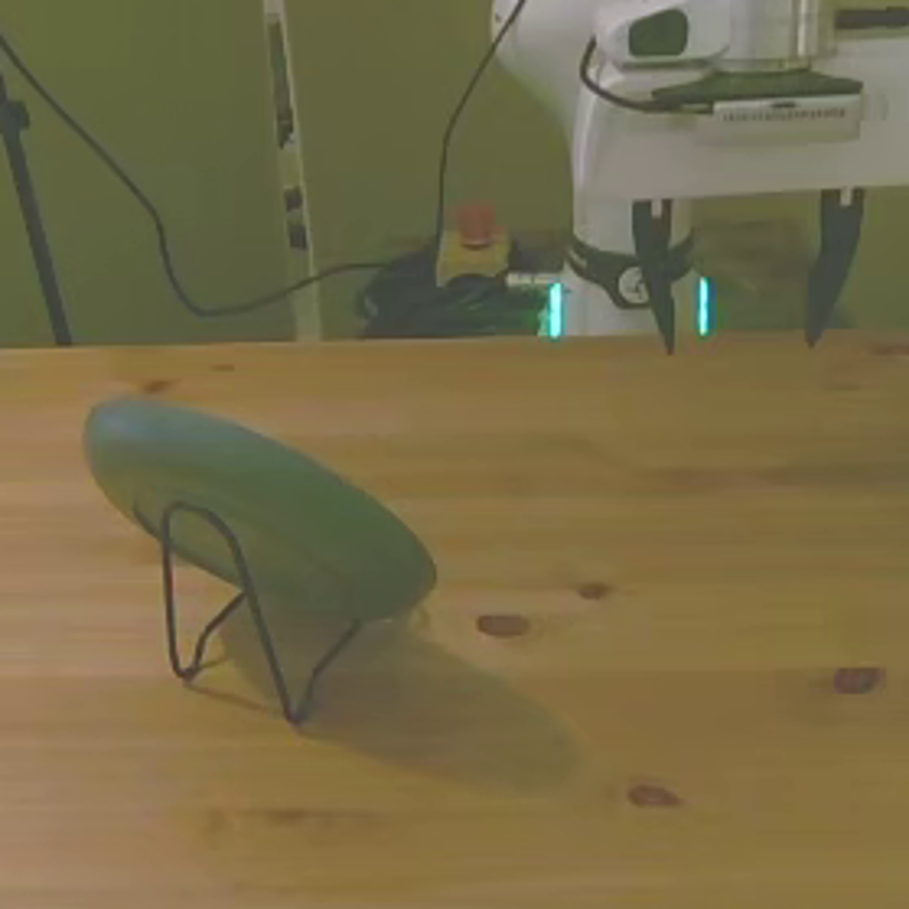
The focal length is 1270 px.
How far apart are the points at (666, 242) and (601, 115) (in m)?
0.088
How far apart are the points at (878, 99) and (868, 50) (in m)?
0.026
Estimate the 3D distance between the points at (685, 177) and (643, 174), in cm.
2.4
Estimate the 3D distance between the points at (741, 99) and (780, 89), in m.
0.024
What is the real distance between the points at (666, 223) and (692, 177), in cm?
3.1
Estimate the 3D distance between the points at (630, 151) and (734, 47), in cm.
7.9
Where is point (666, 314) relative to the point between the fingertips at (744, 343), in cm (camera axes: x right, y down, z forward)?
-5.1, -1.6, -2.1
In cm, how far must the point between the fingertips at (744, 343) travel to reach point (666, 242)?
8.8
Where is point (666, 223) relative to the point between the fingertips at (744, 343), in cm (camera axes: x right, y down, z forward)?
-5.6, -6.6, -4.6
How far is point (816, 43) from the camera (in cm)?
65.1
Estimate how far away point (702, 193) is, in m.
0.708
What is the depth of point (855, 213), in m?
0.720
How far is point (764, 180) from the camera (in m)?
0.704
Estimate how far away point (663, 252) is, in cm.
73.0
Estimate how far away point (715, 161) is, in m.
0.699
